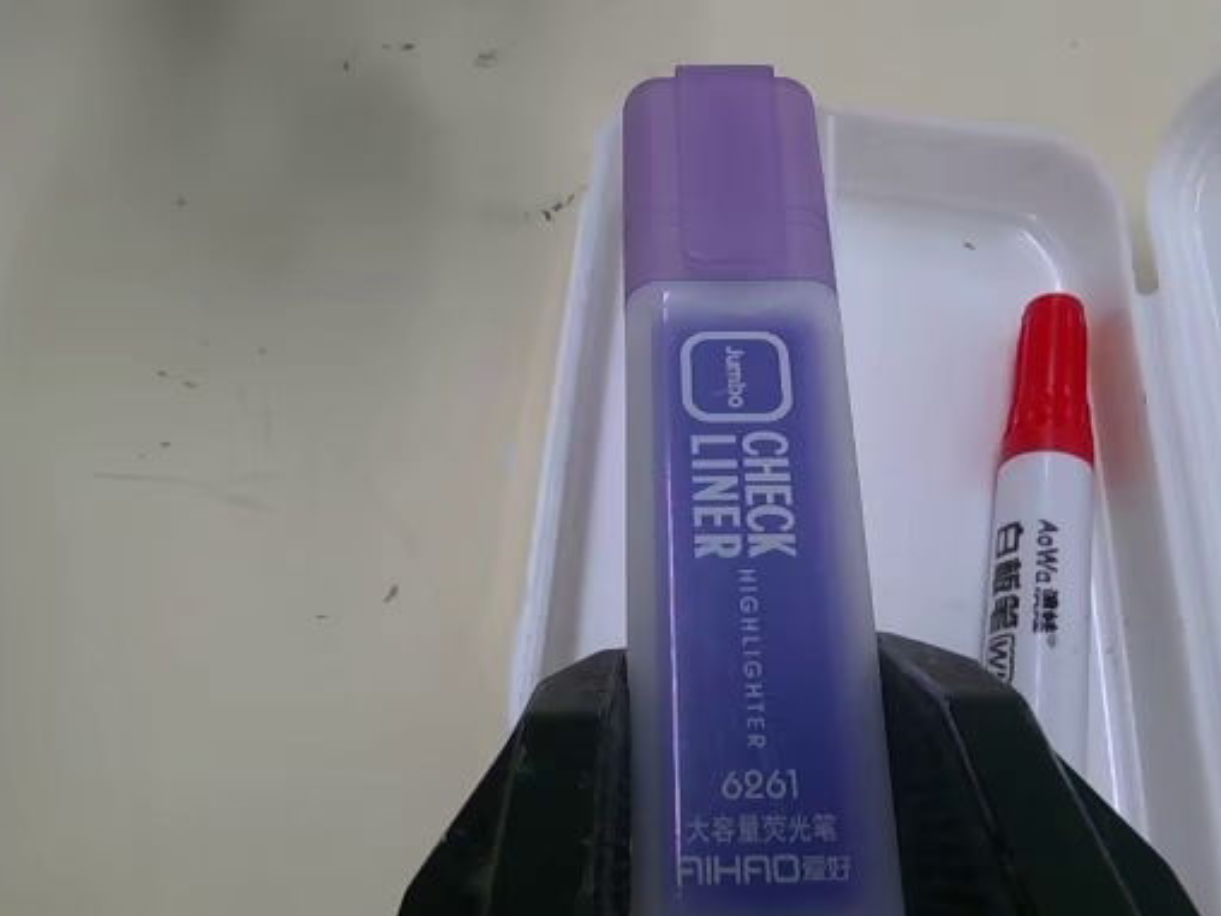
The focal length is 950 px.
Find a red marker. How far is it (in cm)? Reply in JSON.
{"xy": [1041, 522], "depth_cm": 14.2}
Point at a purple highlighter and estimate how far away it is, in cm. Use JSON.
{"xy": [763, 823], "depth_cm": 8.3}
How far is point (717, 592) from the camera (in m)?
0.091
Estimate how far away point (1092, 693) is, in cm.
13.9
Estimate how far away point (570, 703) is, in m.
0.081
